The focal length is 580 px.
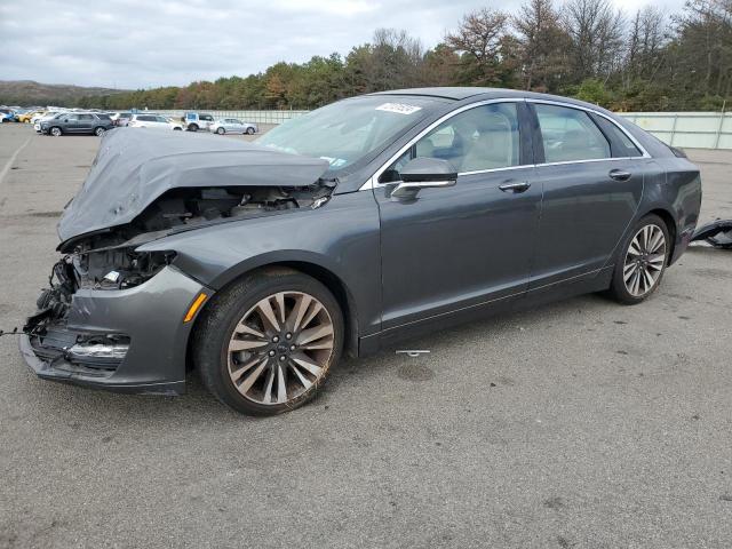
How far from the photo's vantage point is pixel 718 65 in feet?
139

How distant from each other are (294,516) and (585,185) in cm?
294

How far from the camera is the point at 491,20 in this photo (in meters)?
57.9

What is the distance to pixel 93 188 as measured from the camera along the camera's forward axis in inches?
130

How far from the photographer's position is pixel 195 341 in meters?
2.76

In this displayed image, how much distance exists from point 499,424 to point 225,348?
141 centimetres

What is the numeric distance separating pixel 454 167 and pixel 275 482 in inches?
79.1

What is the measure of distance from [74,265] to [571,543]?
2.72 m

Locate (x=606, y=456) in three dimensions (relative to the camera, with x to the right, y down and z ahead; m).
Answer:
(1.10, 0.84, 2.67)

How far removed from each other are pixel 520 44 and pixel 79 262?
6003cm

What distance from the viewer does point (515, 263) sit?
3729 mm

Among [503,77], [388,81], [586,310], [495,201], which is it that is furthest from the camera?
[388,81]

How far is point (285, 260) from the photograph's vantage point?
9.17ft

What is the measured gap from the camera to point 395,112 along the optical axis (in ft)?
11.8

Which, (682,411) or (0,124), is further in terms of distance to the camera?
(0,124)

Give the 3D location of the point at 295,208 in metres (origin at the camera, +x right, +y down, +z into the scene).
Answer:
(-0.35, -0.33, 2.92)

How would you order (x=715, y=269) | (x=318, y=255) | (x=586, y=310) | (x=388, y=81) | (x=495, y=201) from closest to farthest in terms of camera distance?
(x=318, y=255), (x=495, y=201), (x=586, y=310), (x=715, y=269), (x=388, y=81)

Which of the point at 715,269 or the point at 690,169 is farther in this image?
the point at 715,269

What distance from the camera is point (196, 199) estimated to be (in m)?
2.96

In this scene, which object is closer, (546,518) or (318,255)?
(546,518)

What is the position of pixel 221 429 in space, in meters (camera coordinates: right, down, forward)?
(-0.71, 0.76, 2.85)

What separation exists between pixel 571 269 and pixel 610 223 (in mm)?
484

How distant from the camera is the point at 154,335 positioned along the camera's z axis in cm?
260
